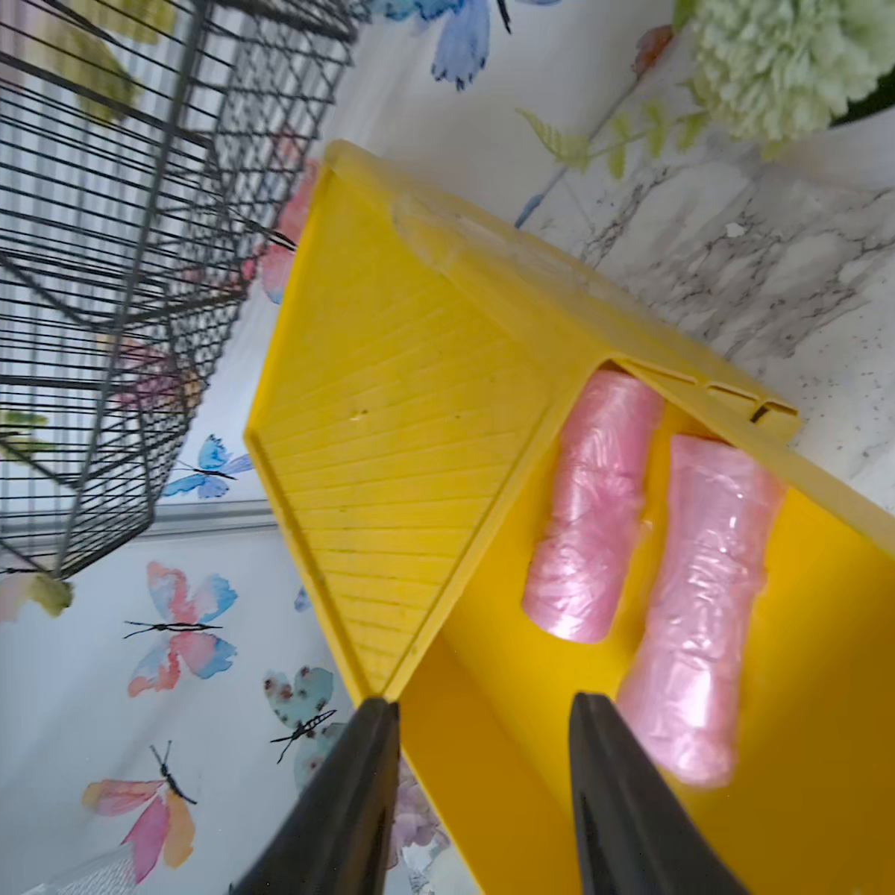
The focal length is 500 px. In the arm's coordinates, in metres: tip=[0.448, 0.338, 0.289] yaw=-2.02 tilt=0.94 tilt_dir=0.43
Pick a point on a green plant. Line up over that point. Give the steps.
Green plant: at (781, 62)
Where the gripper would land: (695, 632)
Gap right in the image ~ 0.031 m
Gap up in the image ~ 0.164 m
Image right, in the arm's axes = (cos(yaw), sin(yaw)) = (cos(-2.02), sin(-2.02)) = (-0.434, -0.901)
Image up, in the arm's axes = (-sin(yaw), cos(yaw)) = (0.901, -0.434)
Move = gap right * image right + gap up * image up = 0.031 * (-0.434, -0.901) + 0.164 * (0.901, -0.434) = (0.134, -0.099) m
Target = tip + move = (0.448, 0.338) + (0.134, -0.099) = (0.582, 0.239) m
Distance to move = sqrt(0.134**2 + (-0.099)**2) = 0.167 m
Lined up before moving (within 0.02 m)? 0.167 >= 0.02, so no
